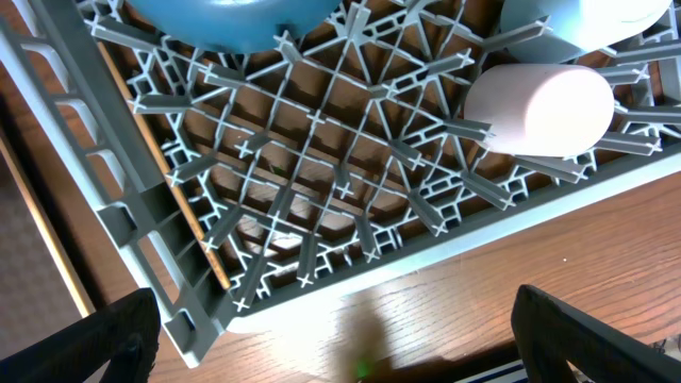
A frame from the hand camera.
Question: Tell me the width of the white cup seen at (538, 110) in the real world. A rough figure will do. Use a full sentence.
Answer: The breadth of the white cup seen at (538, 110) is about 0.06 m.

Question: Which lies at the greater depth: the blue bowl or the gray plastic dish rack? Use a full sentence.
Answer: Looking at the blue bowl and the gray plastic dish rack, the one further back is the gray plastic dish rack.

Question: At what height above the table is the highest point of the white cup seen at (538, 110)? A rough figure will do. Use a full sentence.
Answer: The top of the white cup seen at (538, 110) is 0.11 m above the table.

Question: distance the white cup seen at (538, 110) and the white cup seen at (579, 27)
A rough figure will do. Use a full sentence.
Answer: The white cup seen at (579, 27) lies at a distance from the white cup seen at (538, 110) of about 0.06 m.

